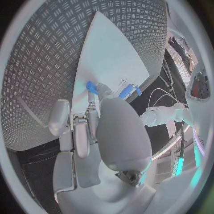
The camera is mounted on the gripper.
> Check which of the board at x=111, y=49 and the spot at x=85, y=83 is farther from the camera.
spot at x=85, y=83
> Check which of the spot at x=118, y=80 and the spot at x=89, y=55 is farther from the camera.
spot at x=118, y=80
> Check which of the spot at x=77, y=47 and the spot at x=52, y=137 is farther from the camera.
spot at x=52, y=137
